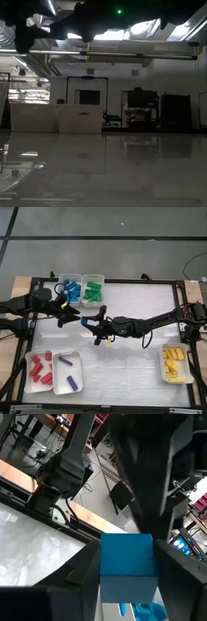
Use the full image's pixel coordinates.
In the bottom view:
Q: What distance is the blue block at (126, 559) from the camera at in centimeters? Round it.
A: 10
